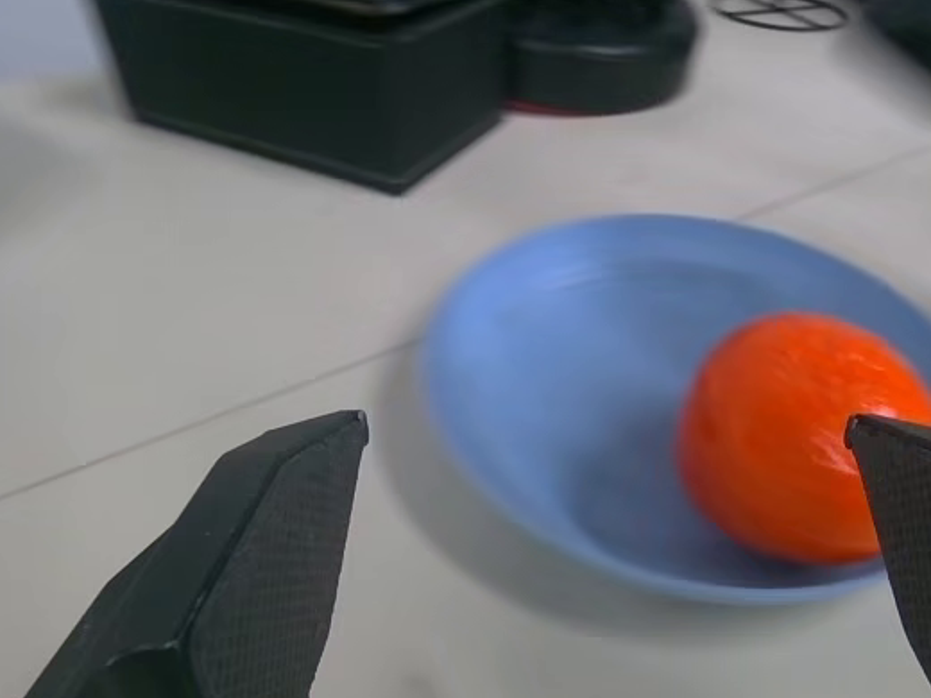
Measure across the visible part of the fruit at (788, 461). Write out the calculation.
Real size ≈ 6.8 cm
Endpoints: (744, 544), (860, 328)
Apparent size = √((860 - 744)² + (544 - 328)²) = 245 px
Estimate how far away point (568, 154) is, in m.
0.43
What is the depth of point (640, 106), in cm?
48.0
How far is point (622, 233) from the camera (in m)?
0.31
